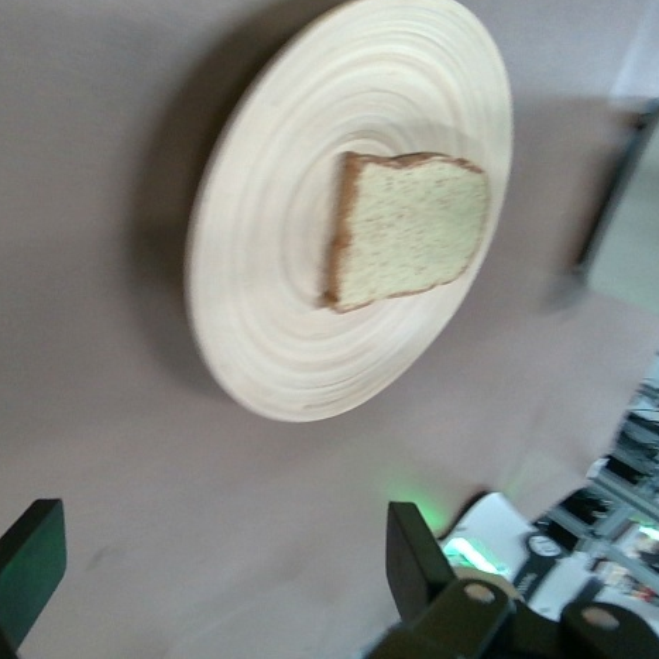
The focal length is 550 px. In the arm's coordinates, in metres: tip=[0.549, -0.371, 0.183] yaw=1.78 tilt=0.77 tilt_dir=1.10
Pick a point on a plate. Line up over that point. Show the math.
Plate: pixel (398, 72)
Going straight down, the gripper lands at: (27, 298)
Offset right in the image: about 0.248 m
Offset up in the image: about 0.097 m
Image right, in the arm's axes = (cos(yaw), sin(yaw)) = (cos(1.78), sin(1.78)) = (-0.208, 0.978)
Image up, in the arm's axes = (-sin(yaw), cos(yaw)) = (-0.978, -0.208)
Move = offset right * image right + offset up * image up = 0.248 * (-0.208, 0.978) + 0.097 * (-0.978, -0.208) = (-0.146, 0.222) m
Goal = tip + move = (0.549, -0.371) + (-0.146, 0.222) = (0.403, -0.149) m
Distance to move = sqrt((-0.146)^2 + 0.222^2) = 0.266 m
Lined up before the move (within 0.02 m)? 0.266 >= 0.02, so no
